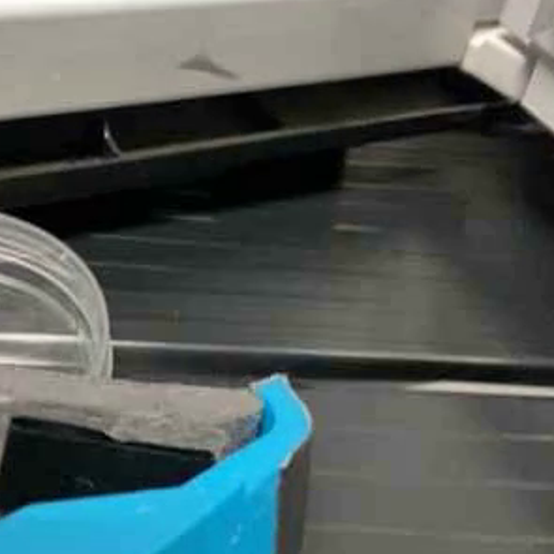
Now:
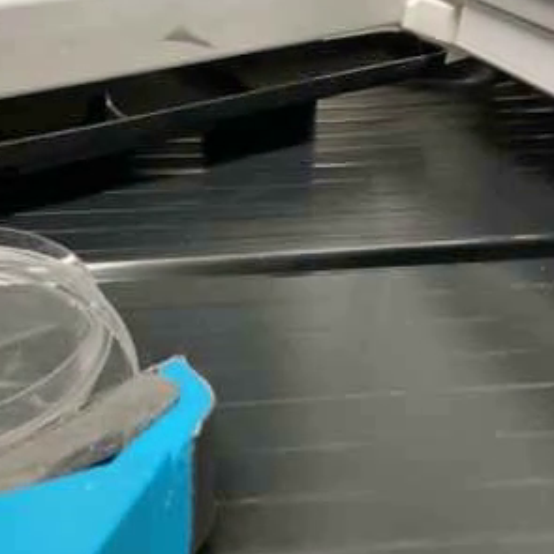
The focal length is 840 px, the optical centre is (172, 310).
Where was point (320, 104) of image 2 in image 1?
[354, 146]
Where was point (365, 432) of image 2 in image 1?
out of view
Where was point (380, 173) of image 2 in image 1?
[413, 246]
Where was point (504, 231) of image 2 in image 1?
[549, 349]
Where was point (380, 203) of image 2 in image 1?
[408, 290]
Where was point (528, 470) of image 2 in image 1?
out of view
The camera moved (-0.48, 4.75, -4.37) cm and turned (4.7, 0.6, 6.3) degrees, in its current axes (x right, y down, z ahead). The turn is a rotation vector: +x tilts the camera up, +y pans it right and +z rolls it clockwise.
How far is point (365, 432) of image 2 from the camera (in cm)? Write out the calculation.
Match in image 1: out of view, so can't triangulate
Depth by eye ≈ 21.7 cm
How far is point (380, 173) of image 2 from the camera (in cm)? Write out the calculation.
Match in image 1: (413, 246)
Lens distortion: small
Corrected for the turn = (413, 246) rotated by (-4.7, -0.6, -6.3) degrees = (398, 290)
Parallax in y = 290 − 173 = 117 px
Pixels from centre = 290 − 310 = -20 px
Depth = (focal length × move down − pixels from centre × move ahead) ÷ parallax = (840 × 4.75 − (-20) × (-4.37)) ÷ 117 = (3990 − 87.4) ÷ 117 = 3902.6 ÷ 117 = 33.4 cm
